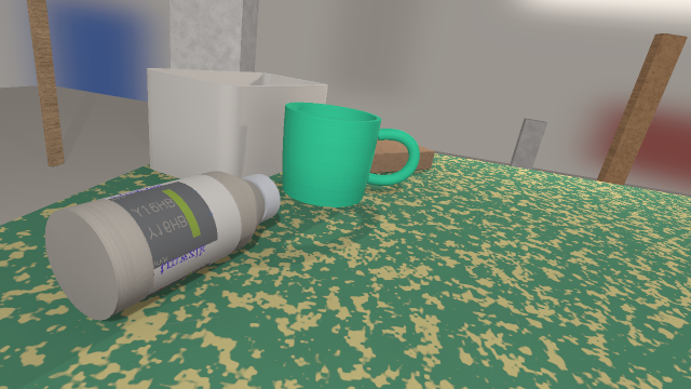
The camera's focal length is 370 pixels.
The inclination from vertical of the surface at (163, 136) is 0 deg.
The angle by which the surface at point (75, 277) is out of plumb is 0 deg.
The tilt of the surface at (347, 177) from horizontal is 86 deg.
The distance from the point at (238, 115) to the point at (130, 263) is 169 millimeters.
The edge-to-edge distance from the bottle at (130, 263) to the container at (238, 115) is 58 millimeters.
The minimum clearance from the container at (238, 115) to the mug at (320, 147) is 15 millimeters.
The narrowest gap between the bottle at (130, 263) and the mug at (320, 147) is 59 millimeters.
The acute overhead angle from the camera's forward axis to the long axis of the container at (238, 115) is 19 deg.
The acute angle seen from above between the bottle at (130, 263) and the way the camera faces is 24 deg.
